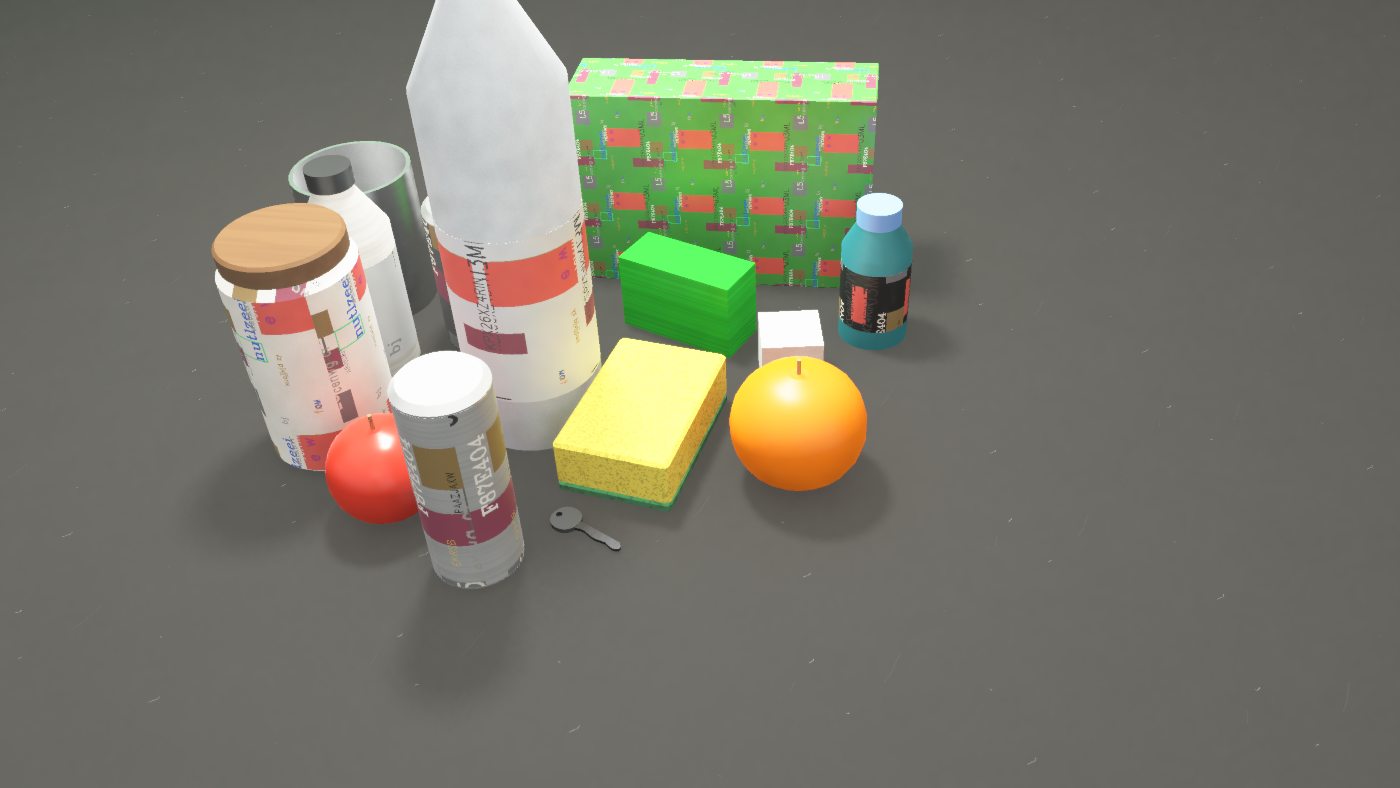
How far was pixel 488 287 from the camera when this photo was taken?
67.6 cm

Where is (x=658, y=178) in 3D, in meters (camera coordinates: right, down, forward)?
(-0.030, -0.156, 0.846)

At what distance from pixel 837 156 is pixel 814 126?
1.09 inches

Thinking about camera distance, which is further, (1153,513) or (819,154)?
(819,154)

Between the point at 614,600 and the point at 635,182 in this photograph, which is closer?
the point at 614,600

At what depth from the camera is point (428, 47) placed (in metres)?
0.613

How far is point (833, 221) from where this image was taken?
2.784ft

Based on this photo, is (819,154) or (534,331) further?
(819,154)

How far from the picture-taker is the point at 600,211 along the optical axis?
871 millimetres

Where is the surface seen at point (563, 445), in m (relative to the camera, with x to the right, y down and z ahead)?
(-0.082, 0.031, 0.700)

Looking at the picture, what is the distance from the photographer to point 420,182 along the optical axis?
1.043m

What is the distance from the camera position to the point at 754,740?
57.8 centimetres

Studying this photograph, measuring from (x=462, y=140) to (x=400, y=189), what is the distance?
0.225 m

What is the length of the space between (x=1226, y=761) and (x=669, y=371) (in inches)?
15.06

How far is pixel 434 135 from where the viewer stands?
0.624m

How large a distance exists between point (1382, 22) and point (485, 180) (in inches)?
41.87

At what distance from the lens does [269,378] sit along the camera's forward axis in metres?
0.695
